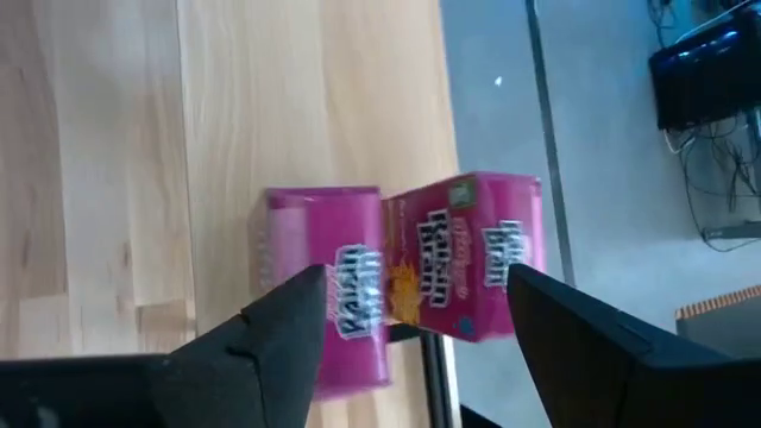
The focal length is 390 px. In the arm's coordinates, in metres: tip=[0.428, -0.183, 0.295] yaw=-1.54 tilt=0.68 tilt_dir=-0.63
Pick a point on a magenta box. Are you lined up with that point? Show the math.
Magenta box: at (328, 221)
Where the gripper would land if lowered straight down: (262, 276)
Error right in the image: about -0.004 m
Error up in the image: about 0.026 m
Image right, in the arm's axes = (cos(yaw), sin(yaw)) = (cos(-1.54), sin(-1.54)) = (0.031, -1.000)
Image up, in the arm's axes = (-sin(yaw), cos(yaw)) = (1.000, 0.031)
Move = error right * image right + error up * image up = -0.004 * (0.031, -1.000) + 0.026 * (1.000, 0.031) = (0.026, 0.005) m
Target = tip + move = (0.428, -0.183) + (0.026, 0.005) = (0.454, -0.178) m
Distance to move = sqrt(0.026^2 + 0.005^2) = 0.026 m
Lined up (within 0.02 m)? 0.026 >= 0.02, so no
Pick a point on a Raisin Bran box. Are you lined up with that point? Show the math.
Raisin Bran box: at (464, 224)
Where the gripper would land if lowered straight down: (262, 276)
Error right in the image: about 0.044 m
Error up in the image: about 0.024 m
Image right, in the arm's axes = (cos(yaw), sin(yaw)) = (cos(-1.54), sin(-1.54)) = (0.031, -1.000)
Image up, in the arm's axes = (-sin(yaw), cos(yaw)) = (1.000, 0.031)
Move = error right * image right + error up * image up = 0.044 * (0.031, -1.000) + 0.024 * (1.000, 0.031) = (0.025, -0.043) m
Target = tip + move = (0.428, -0.183) + (0.025, -0.043) = (0.453, -0.226) m
Distance to move = sqrt(0.025^2 + (-0.043)^2) = 0.050 m
Lined up (within 0.02 m)? 0.050 >= 0.02, so no
